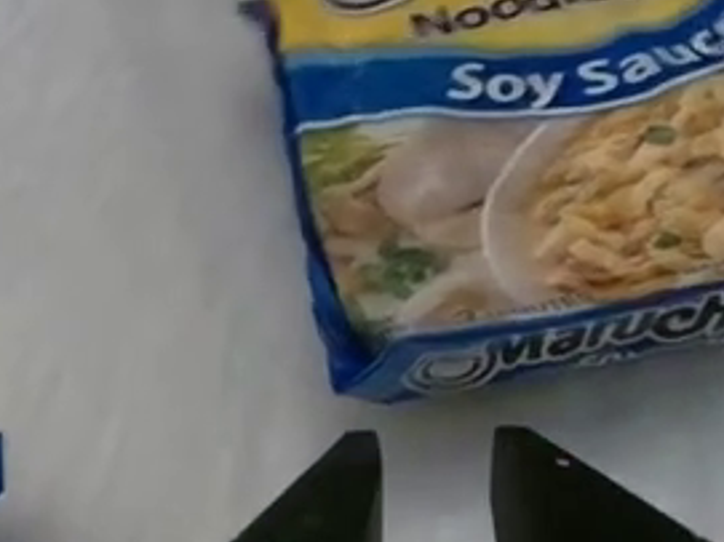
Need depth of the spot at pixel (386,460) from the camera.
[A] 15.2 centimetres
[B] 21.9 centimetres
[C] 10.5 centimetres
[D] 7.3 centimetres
A
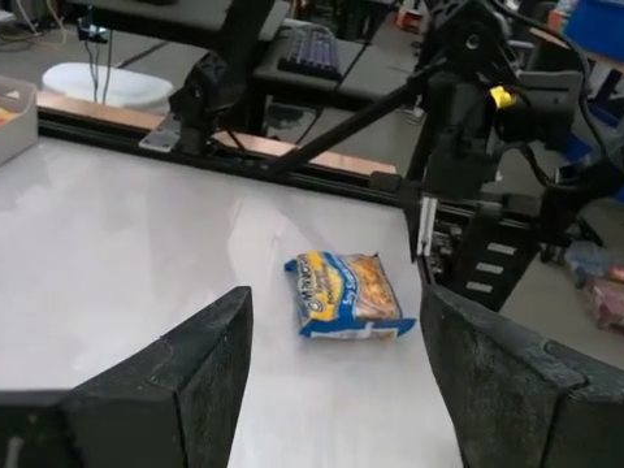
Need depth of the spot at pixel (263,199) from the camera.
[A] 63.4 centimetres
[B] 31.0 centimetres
A
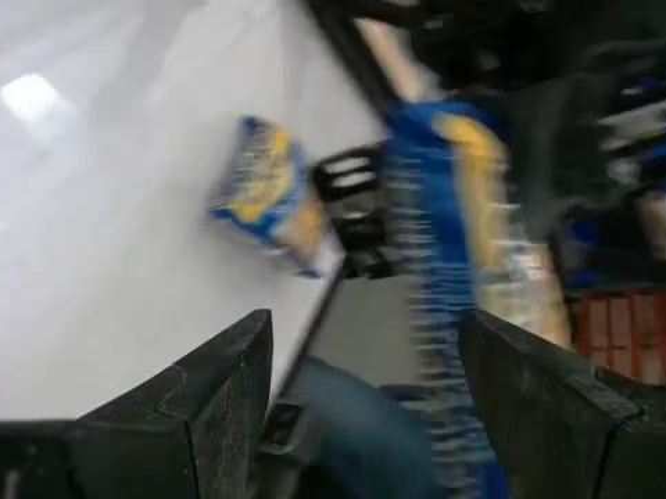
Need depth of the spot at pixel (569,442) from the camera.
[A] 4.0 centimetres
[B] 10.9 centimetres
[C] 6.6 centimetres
C
